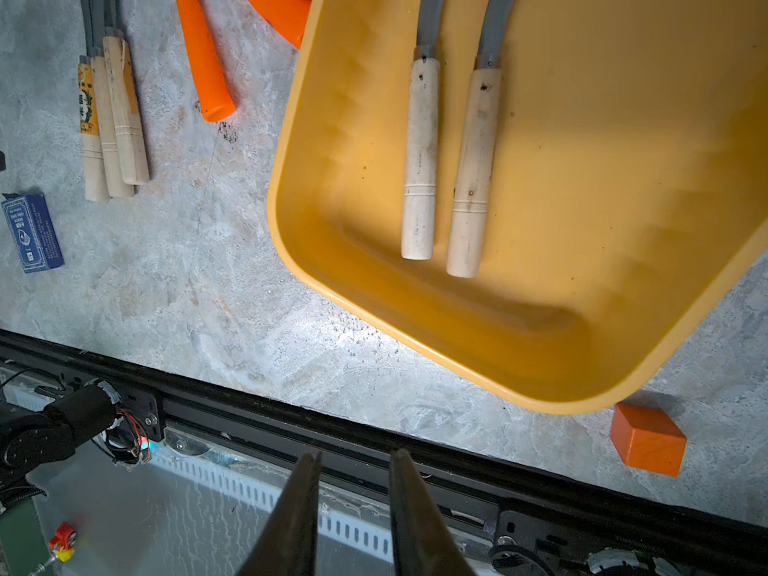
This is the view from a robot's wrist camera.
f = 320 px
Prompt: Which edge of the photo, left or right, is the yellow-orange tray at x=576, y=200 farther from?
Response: Left.

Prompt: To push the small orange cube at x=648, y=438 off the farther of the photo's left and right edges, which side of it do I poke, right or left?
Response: Right.

